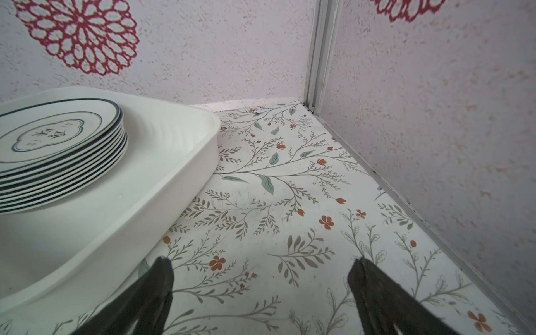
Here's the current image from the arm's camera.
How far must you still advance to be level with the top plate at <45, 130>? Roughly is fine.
Approximately 197 mm

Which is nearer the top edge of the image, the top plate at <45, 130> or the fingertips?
The top plate at <45, 130>

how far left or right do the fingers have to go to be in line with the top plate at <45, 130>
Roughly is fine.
Left: 322 mm

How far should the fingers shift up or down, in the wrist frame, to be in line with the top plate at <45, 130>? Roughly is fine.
Up: 7 mm

